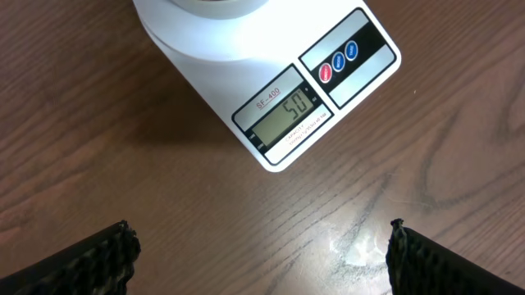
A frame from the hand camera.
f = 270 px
Operator: Looking down the gripper's axis, how far ahead of the tips is the display in meters?
Robot: 0.139 metres
Operator: How far is the scale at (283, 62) from the end effector fingertips in meters?
Robot: 0.159 metres
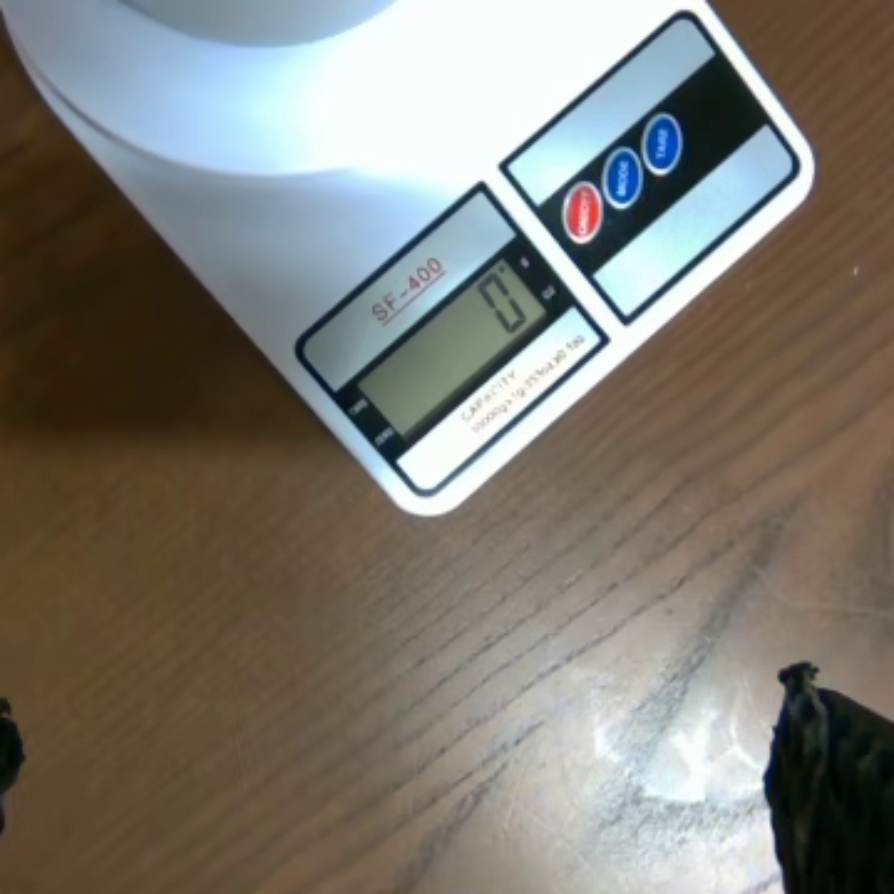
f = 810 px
Operator: Looking down the gripper's axis, how far ahead of the tips is the scale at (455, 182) in meters?
Robot: 0.151 metres
Operator: How far is the display from the end effector fingertips in meters?
Robot: 0.142 metres
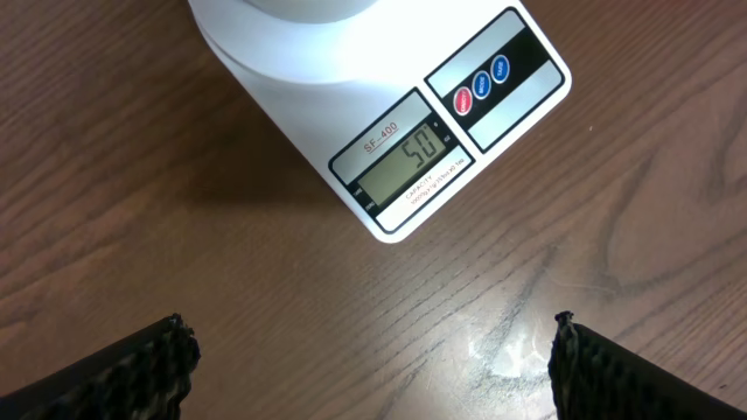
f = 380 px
Operator: Looking down the gripper's axis, how far ahead of the tips is the display in meters?
Robot: 0.136 metres
Operator: How far is the scale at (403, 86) from the end effector fingertips in meters?
Robot: 0.158 metres
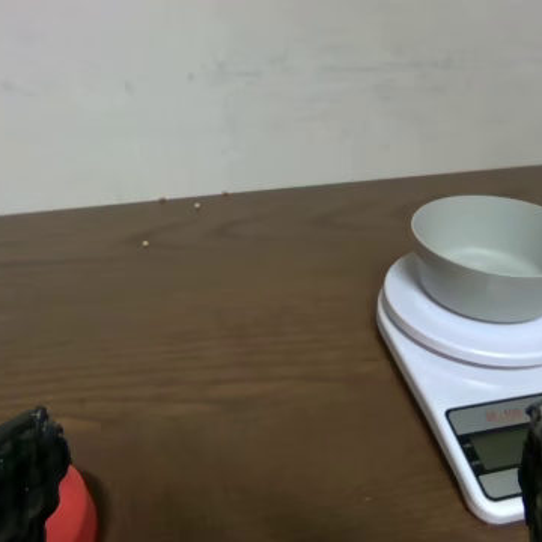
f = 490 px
Operator: Looking down the gripper's axis, how far ahead of the tips is the scale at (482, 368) in meters?
Robot: 0.180 metres
